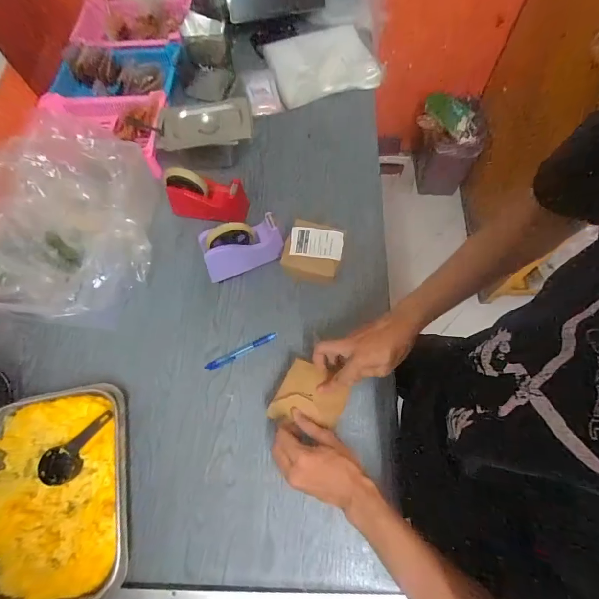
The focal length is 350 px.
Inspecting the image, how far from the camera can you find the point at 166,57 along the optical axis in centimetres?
87.7

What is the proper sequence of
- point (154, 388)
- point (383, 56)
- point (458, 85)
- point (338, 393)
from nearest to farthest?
point (338, 393)
point (154, 388)
point (383, 56)
point (458, 85)

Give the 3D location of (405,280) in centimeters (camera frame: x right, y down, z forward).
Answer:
(52.3, -9.3, 174.3)

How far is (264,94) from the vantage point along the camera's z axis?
2.860 feet

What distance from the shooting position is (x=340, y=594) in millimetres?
503

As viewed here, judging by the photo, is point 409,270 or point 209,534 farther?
point 409,270

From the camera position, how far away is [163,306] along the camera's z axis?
2.272 feet

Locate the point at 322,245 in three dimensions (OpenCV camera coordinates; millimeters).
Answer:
(42, -96, 635)

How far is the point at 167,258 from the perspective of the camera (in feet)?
2.364

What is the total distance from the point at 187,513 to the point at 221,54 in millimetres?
1026

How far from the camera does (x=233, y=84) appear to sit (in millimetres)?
859

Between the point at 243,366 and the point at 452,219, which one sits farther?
the point at 452,219

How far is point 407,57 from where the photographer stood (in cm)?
135.4

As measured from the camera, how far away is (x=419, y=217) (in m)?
1.724

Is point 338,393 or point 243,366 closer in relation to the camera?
point 338,393

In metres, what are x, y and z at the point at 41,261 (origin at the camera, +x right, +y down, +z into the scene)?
(-0.498, -0.073, 0.682)

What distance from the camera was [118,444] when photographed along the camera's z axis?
546mm

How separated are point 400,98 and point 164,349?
1428 millimetres

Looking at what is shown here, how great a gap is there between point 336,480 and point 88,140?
730 millimetres

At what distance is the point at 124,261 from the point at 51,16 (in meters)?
0.906

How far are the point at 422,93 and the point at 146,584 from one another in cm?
180.6

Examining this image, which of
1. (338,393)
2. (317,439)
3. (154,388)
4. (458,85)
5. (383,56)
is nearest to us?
(317,439)

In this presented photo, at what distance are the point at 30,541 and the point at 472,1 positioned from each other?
1.946 metres
